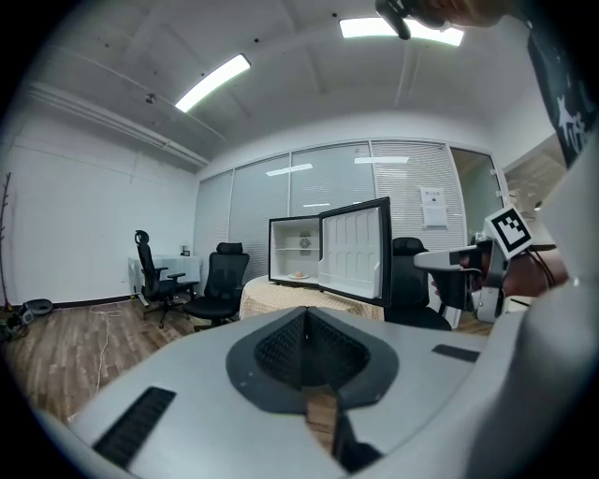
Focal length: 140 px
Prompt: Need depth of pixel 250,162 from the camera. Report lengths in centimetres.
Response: The camera is 209.8 cm from pixel 250,162.

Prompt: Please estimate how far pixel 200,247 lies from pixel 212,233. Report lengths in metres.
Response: Roughly 0.468 m in a straight line.

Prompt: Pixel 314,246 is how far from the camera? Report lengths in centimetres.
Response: Its depth is about 110.6 cm.

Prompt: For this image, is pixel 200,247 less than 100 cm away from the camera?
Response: nope

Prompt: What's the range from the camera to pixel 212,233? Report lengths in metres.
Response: It's roughly 2.299 m from the lens.

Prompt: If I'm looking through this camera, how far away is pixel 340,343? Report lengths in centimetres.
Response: It's about 7.0 cm away.

